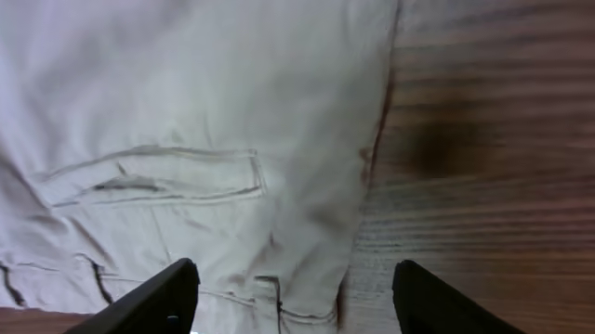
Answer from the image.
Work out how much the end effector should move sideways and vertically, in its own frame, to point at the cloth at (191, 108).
left by 5.0cm and up by 3.6cm
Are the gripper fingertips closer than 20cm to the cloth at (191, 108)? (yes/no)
yes
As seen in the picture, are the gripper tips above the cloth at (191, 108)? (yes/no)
no
